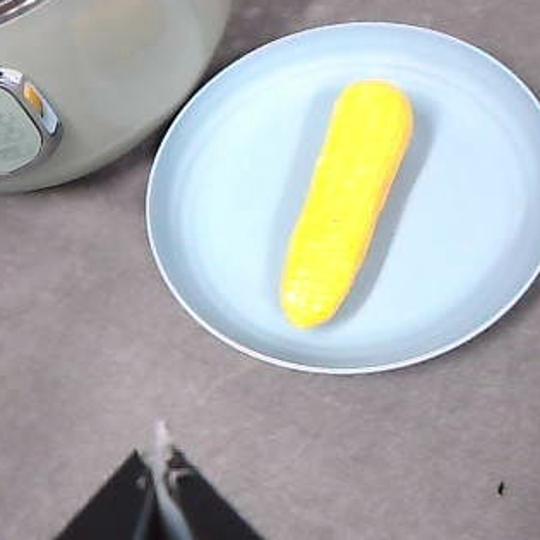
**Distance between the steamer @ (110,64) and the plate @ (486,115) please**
Approximately 19.3 centimetres.

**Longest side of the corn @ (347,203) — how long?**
Approximately 12.9 centimetres.

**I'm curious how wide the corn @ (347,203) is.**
Approximately 3.5 centimetres.

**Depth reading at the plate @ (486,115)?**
Approximately 39.6 centimetres.

